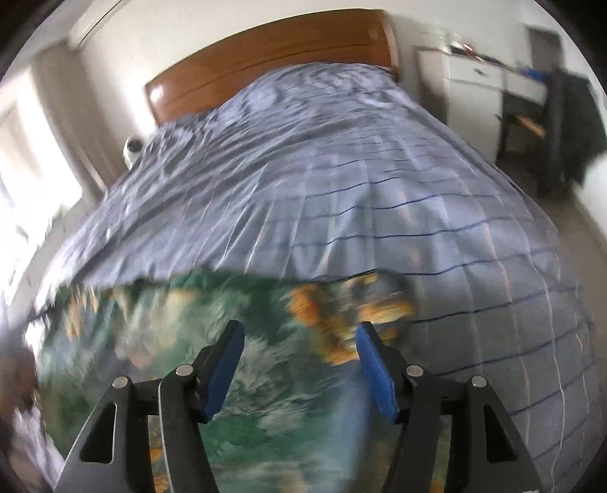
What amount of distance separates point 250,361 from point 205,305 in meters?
0.081

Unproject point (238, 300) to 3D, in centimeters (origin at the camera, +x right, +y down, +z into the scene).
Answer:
(-5.7, 3.8, 22.0)

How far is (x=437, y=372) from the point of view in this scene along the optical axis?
5.59 inches

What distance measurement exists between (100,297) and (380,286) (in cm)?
41.1

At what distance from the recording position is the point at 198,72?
3.508ft

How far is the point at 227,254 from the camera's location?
0.311 m

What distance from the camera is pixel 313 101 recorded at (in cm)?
83.2

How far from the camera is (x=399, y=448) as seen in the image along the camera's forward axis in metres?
0.042

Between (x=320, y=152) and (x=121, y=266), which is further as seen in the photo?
(x=320, y=152)

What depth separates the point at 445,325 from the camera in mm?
166

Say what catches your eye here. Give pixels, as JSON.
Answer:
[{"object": "chair", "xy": [573, 125]}, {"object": "wooden headboard", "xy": [266, 53]}, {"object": "white cabinet", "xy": [474, 87]}]

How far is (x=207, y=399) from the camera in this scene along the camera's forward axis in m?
0.062

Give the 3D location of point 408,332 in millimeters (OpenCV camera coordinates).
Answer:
(92, 58, 174)

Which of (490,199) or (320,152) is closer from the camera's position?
(490,199)

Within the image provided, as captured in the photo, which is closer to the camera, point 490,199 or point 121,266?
point 490,199

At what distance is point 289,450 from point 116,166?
8.895 ft

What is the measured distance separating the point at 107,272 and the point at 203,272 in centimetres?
30.2

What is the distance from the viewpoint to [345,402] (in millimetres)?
136
